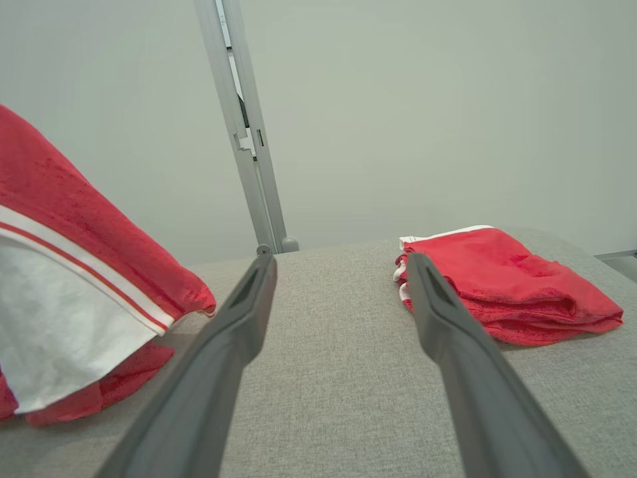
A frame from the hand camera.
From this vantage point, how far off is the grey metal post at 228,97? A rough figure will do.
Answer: ~67 centimeters
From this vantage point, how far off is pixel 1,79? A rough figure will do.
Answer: ~64 centimeters
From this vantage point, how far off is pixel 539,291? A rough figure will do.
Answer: ~25 centimeters
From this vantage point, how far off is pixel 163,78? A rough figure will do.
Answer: ~65 centimeters
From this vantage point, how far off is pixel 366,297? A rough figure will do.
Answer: ~34 centimeters
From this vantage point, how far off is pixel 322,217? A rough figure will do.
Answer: ~79 centimeters
